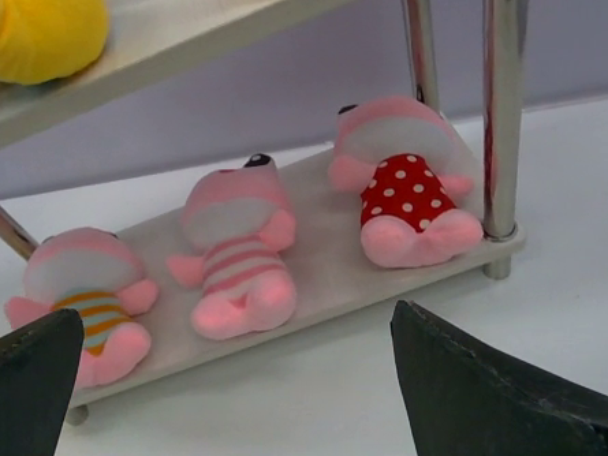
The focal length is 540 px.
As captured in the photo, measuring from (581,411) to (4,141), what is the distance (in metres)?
0.299

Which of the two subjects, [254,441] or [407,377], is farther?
[254,441]

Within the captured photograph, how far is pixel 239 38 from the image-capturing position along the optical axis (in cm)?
27.8

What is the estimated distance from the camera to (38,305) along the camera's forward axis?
47.2 cm

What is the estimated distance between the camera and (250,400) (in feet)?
1.687

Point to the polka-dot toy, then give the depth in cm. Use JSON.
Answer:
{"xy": [406, 186], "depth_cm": 46.0}

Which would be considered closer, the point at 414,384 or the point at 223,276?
the point at 414,384

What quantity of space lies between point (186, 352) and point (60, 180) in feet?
1.480

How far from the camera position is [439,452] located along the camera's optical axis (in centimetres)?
11.4

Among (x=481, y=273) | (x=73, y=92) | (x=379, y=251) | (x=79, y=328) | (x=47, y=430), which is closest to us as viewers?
(x=47, y=430)

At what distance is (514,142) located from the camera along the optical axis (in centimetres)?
40.5

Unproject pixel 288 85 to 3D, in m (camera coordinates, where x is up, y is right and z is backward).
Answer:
(0.171, -0.019, -0.657)

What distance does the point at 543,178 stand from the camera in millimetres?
595

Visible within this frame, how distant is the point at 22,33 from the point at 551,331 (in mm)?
463

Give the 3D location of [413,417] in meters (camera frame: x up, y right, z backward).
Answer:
(-0.046, 0.027, -0.133)

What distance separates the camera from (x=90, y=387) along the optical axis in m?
0.466

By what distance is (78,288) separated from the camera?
48.4 cm

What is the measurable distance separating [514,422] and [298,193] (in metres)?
0.503
